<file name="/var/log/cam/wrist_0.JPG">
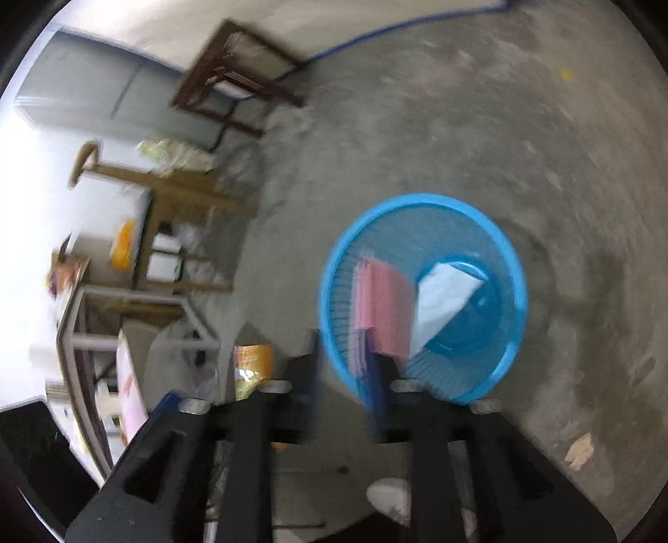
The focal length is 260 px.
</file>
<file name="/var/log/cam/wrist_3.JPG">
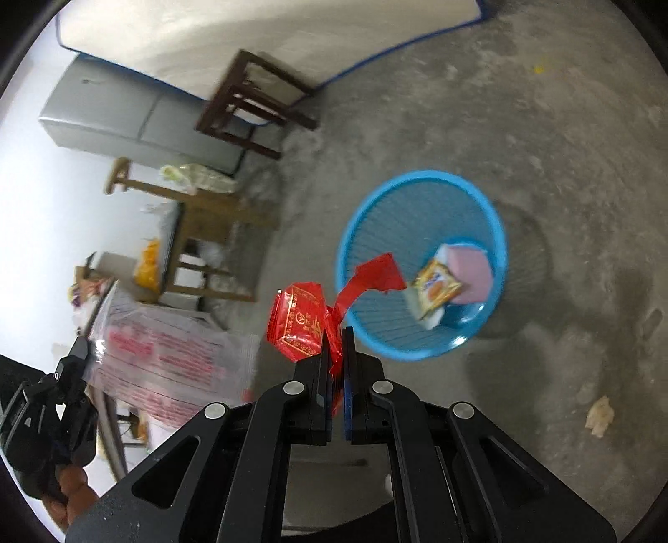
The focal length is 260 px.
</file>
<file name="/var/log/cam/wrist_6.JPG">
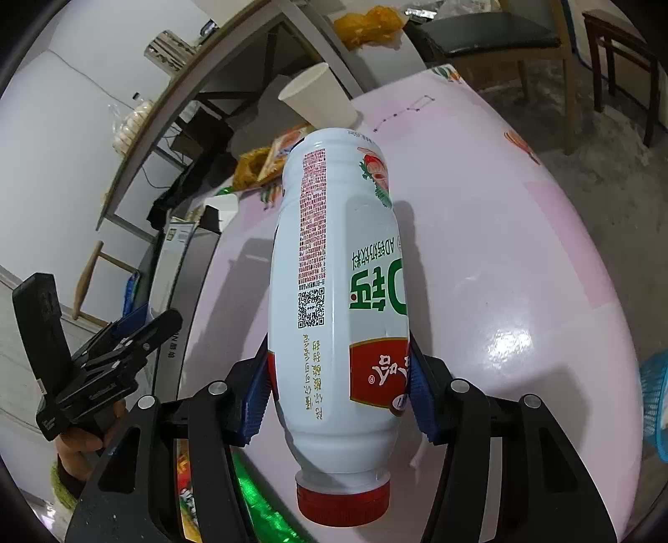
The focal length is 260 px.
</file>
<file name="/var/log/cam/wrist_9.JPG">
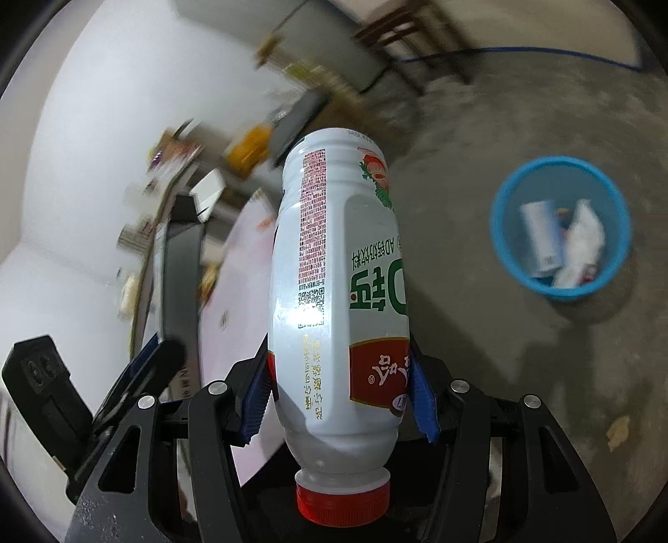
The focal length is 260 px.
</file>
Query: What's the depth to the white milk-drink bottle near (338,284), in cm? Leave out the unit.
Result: 8.8
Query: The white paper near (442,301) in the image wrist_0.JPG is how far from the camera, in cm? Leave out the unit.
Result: 41.4
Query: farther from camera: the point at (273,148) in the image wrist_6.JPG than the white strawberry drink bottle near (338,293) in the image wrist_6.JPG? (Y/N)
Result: Y
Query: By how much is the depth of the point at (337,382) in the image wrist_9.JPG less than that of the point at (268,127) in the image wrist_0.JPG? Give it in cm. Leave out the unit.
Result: 88.3
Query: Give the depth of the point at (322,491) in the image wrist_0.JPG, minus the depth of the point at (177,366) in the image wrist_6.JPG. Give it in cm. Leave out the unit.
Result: 41.9
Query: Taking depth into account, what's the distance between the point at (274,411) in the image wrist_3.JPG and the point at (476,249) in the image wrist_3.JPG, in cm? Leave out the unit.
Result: 43.8
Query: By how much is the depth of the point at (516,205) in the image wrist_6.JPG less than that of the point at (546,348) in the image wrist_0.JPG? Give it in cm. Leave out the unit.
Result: 19.7
